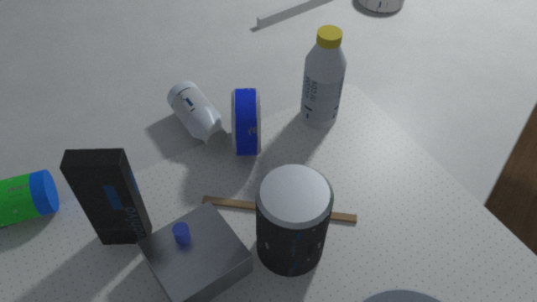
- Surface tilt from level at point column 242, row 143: 82 deg
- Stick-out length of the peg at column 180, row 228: 2 centimeters
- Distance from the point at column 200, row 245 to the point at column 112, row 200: 10 centimeters
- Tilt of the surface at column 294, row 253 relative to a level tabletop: 90 deg
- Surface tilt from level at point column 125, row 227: 90 deg
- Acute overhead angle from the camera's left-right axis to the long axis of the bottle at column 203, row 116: 56 deg
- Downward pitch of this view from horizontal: 50 deg
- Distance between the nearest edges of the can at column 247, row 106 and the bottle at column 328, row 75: 6 centimeters
